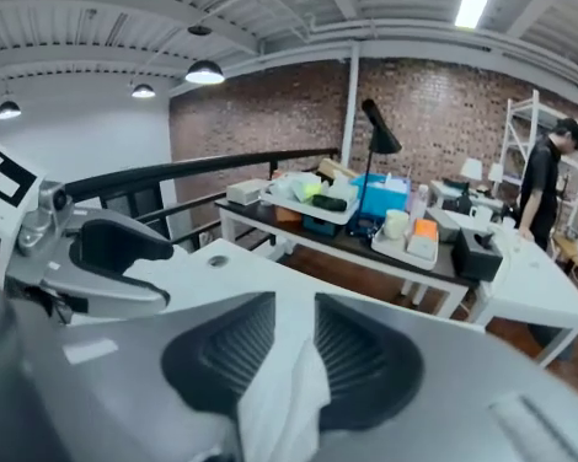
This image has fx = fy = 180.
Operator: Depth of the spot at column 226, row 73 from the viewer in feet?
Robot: Roughly 9.9 ft
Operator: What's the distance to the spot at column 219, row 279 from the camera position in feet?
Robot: Roughly 1.5 ft
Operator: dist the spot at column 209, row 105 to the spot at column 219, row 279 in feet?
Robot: Roughly 15.7 ft
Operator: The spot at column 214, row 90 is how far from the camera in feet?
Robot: Roughly 11.2 ft
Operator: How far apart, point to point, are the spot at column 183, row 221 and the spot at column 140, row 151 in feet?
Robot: Roughly 8.3 ft
